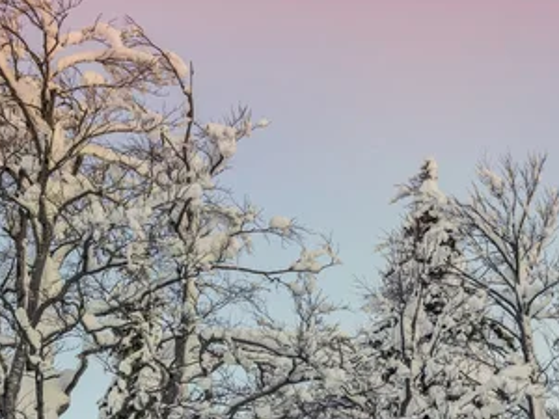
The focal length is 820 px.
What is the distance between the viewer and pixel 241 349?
13.7m

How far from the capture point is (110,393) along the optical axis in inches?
743

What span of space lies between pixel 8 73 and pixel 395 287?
8213 millimetres

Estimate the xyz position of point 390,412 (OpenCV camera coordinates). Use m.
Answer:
(1.83, 3.38, 13.74)

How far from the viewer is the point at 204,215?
15.1 metres

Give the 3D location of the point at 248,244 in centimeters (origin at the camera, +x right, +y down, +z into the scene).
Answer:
(-55, 63, 1458)

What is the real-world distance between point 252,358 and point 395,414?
8.18 ft

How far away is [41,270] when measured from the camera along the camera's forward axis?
483 inches

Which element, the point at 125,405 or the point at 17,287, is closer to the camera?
the point at 17,287

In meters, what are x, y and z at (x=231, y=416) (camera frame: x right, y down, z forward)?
(-0.72, 3.12, 12.33)

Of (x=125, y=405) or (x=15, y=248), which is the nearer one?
(x=15, y=248)

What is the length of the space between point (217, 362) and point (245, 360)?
2.58ft

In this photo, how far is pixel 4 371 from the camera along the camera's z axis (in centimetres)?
1248

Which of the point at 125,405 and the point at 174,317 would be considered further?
the point at 125,405

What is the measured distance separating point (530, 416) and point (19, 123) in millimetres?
11139

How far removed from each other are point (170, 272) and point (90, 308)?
1334 mm

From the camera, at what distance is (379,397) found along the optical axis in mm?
13062

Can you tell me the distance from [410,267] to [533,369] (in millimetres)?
2785

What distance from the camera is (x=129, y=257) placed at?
11.3 meters

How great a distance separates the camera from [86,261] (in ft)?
37.2

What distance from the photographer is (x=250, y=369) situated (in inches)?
522
